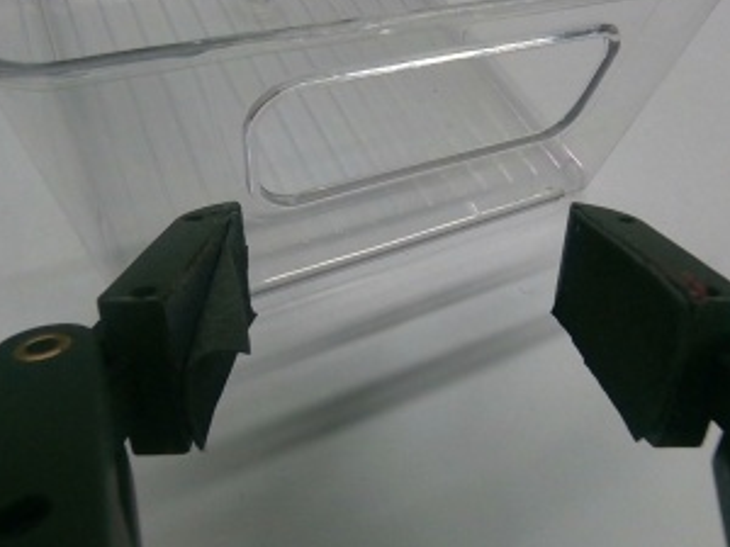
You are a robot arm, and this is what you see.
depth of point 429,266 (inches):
6.3
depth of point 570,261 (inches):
4.1
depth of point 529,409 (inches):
5.6
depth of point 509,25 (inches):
4.0
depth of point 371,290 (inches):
6.1
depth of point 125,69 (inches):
2.9
